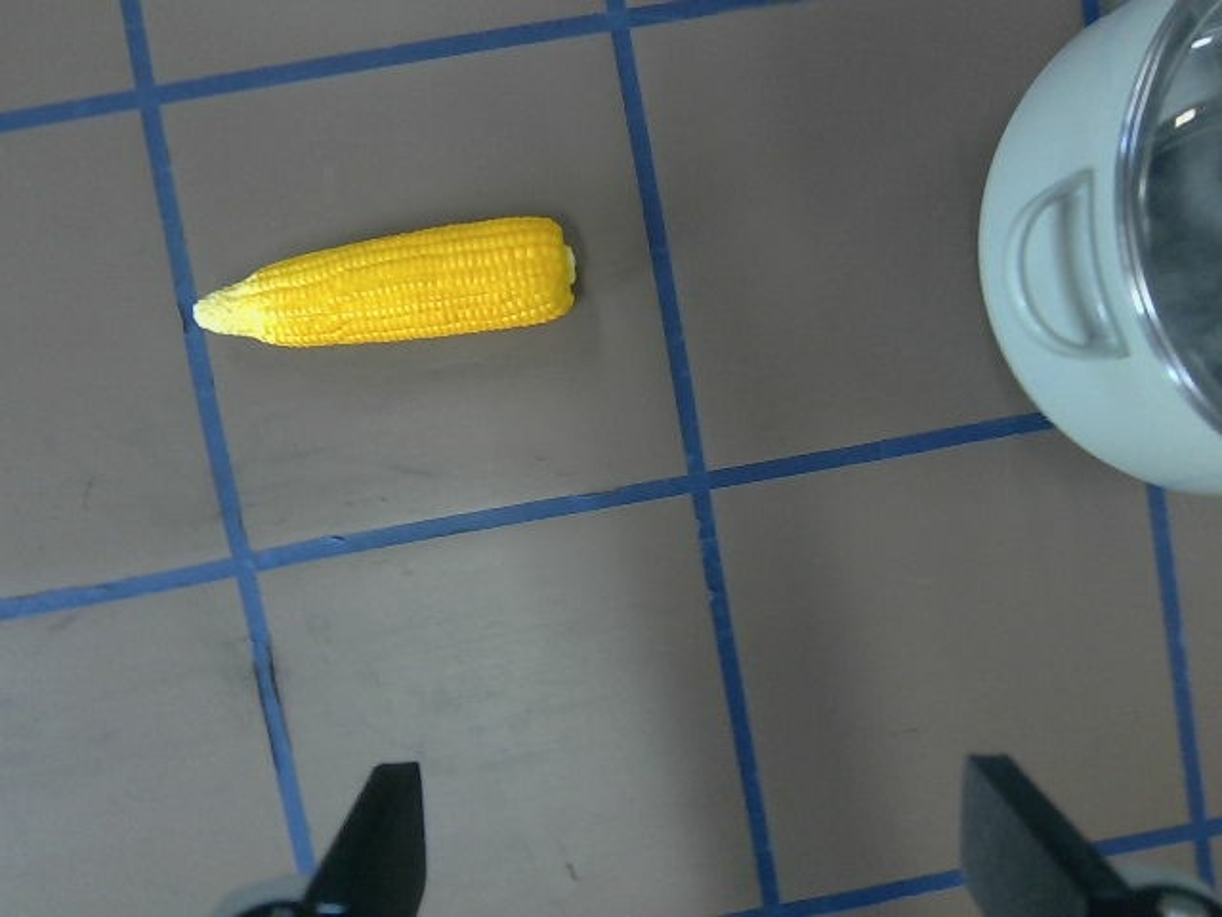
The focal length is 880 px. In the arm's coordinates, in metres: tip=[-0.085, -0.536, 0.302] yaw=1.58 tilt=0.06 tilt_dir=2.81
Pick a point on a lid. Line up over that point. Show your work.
Lid: at (1169, 190)
Going straight down, the gripper lands at: (629, 541)
Gap right in the picture ≈ 0.259 m
Gap up in the picture ≈ 0.173 m
Picture right, in the arm's axes = (cos(yaw), sin(yaw)) = (cos(1.58), sin(1.58)) = (-0.009, 1.000)
Picture up, in the arm's axes = (-sin(yaw), cos(yaw)) = (-1.000, -0.009)
Move = gap right × picture right + gap up × picture up = 0.259 × (-0.009, 1.000) + 0.173 × (-1.000, -0.009) = (-0.175, 0.257) m
Goal = tip + move = (-0.085, -0.536) + (-0.175, 0.257) = (-0.260, -0.279) m
Distance to move = √((-0.175)² + 0.257²) = 0.311 m
Lined up to begin with (within 0.02 m)? 0.311 ≥ 0.02, so no
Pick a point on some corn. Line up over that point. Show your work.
Corn: at (489, 276)
Going straight down, the gripper lands at: (629, 541)
Gap right in the picture ≈ -0.066 m
Gap up in the picture ≈ 0.131 m
Picture right, in the arm's axes = (cos(yaw), sin(yaw)) = (cos(1.58), sin(1.58)) = (-0.009, 1.000)
Picture up, in the arm's axes = (-sin(yaw), cos(yaw)) = (-1.000, -0.009)
Move = gap right × picture right + gap up × picture up = -0.066 × (-0.009, 1.000) + 0.131 × (-1.000, -0.009) = (-0.130, -0.067) m
Goal = tip + move = (-0.085, -0.536) + (-0.130, -0.067) = (-0.215, -0.603) m
Distance to move = √((-0.130)² + (-0.067)²) = 0.146 m
Lined up to begin with (within 0.02 m)? 0.146 ≥ 0.02, so no
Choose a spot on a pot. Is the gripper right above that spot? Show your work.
Pot: at (1100, 214)
Going straight down, the gripper lands at: (629, 541)
Gap right in the picture ≈ 0.177 m
Gap up in the picture ≈ 0.142 m
Picture right, in the arm's axes = (cos(yaw), sin(yaw)) = (cos(1.58), sin(1.58)) = (-0.009, 1.000)
Picture up, in the arm's axes = (-sin(yaw), cos(yaw)) = (-1.000, -0.009)
Move = gap right × picture right + gap up × picture up = 0.177 × (-0.009, 1.000) + 0.142 × (-1.000, -0.009) = (-0.144, 0.176) m
Goal = tip + move = (-0.085, -0.536) + (-0.144, 0.176) = (-0.229, -0.360) m
Distance to move = √((-0.144)² + 0.176²) = 0.227 m
Lined up (within 0.02 m)? 0.227 ≥ 0.02, so no
